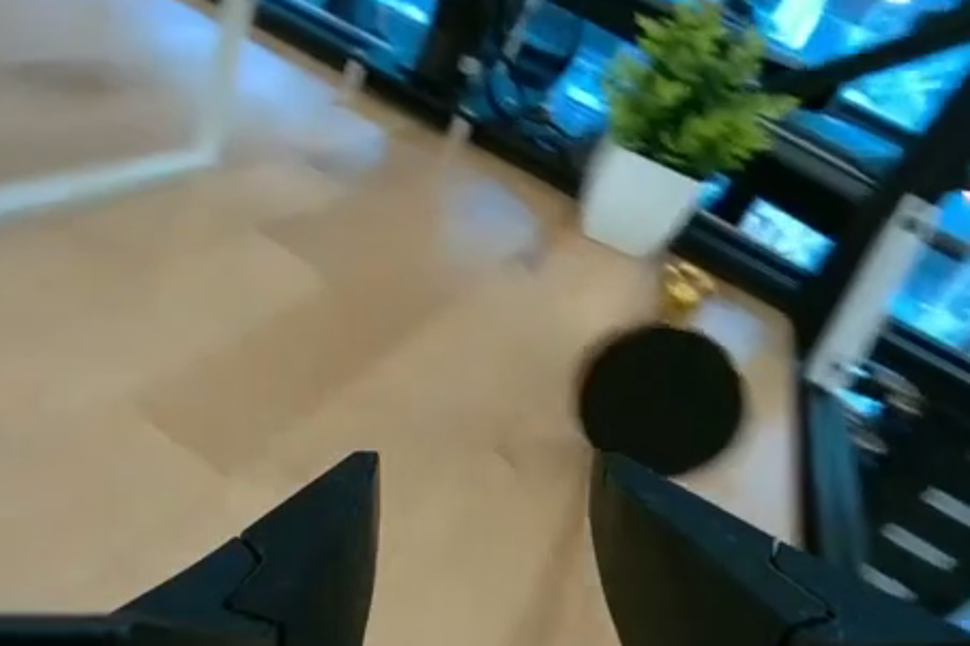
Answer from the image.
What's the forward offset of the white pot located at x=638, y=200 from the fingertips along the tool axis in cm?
39.2 centimetres
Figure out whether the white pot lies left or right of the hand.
Right
